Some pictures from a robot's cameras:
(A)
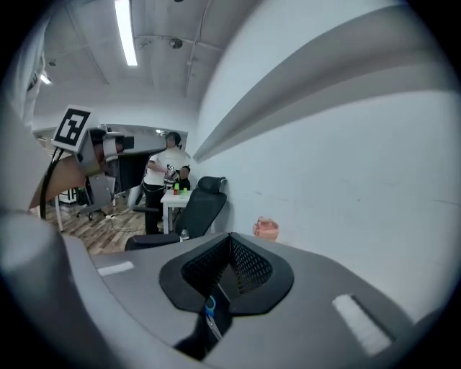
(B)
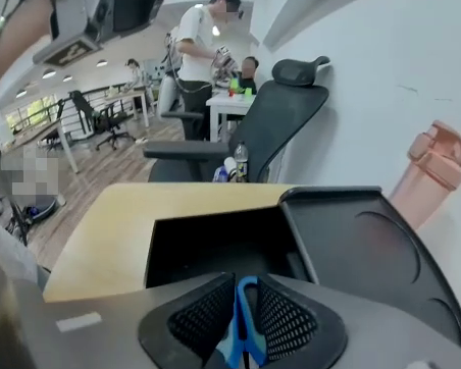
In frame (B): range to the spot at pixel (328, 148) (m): 0.6
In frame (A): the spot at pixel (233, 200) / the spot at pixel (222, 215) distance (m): 0.3
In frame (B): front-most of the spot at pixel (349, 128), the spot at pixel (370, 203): spot at pixel (370, 203)
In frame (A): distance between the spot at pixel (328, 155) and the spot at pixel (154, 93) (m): 3.5
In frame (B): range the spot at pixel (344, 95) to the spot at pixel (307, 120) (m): 0.2
